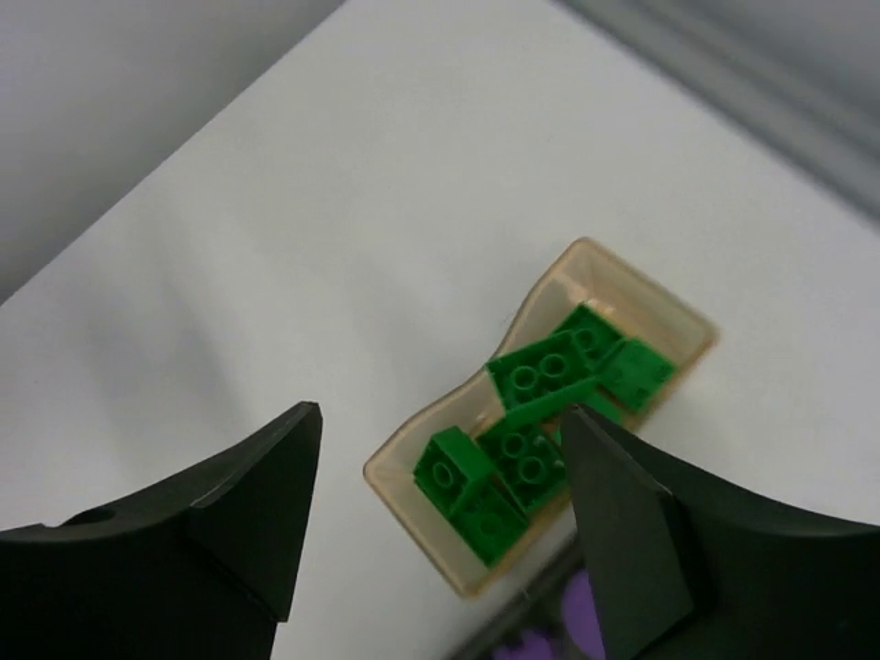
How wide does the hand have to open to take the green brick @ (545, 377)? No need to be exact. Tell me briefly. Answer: Looks like 2in.
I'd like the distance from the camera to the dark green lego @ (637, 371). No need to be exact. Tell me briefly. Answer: Maybe 11in.
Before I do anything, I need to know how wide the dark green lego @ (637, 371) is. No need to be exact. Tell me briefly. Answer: Probably around 1in.
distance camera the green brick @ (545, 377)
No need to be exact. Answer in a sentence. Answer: The green brick @ (545, 377) sits about 11in away.
